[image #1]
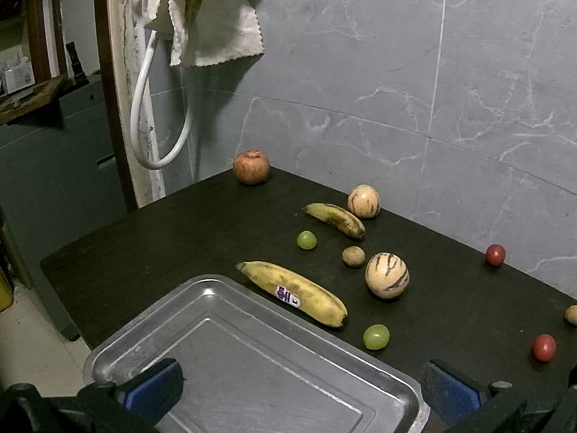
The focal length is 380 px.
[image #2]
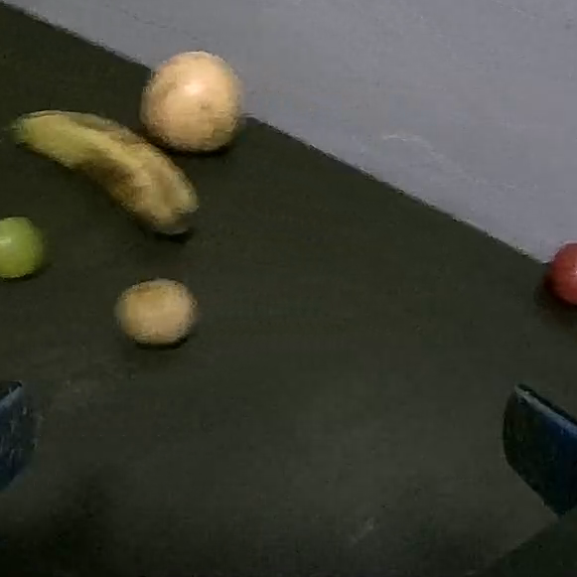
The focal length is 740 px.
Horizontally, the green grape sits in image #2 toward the left.
